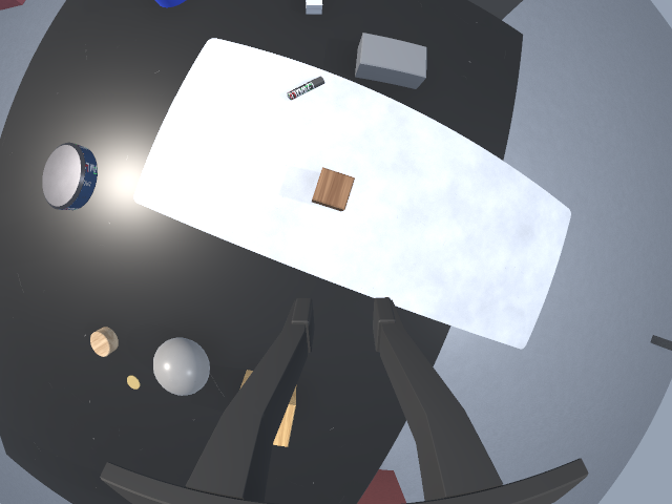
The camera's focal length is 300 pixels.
### What is the distance between the camera and the block near (391, 61)? Tell me briefly.
28.6 cm, roughly.

### I need the actual distance from the can near (69, 176) to the cube near (333, 189), not the on-screen one. Tell me briefly.
Close to 32.0 cm.

### Estimate how far the cylinder near (104, 341) lies from the coin near (133, 382) in the physical scene. Tell me briefly.
The distance is about 7.2 cm.

### Camera-to-ball near (181, 366) range? Tell me briefly.
About 26.7 cm.

### Need depth of the coin near (133, 382) from the camera. Tell me briefly.
Estimated at 32.0 cm.

### Need depth of the cylinder near (104, 341) from the camera. Tell me briefly.
Maybe 29.1 cm.

